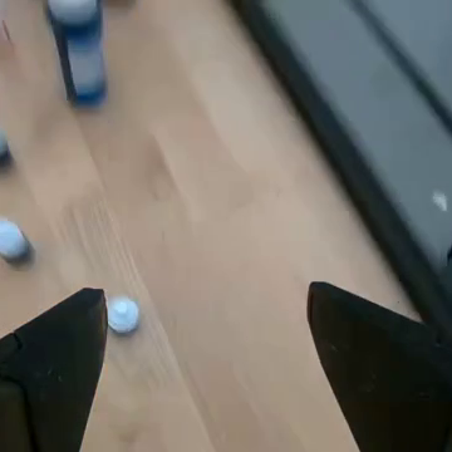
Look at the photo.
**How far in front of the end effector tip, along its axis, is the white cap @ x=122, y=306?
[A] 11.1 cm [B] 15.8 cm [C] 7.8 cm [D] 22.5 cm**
A

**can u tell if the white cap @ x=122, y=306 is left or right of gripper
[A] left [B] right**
A

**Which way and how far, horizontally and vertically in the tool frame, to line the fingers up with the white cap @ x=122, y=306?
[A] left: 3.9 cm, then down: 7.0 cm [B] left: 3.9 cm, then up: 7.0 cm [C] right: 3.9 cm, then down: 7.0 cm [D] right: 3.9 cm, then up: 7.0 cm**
A

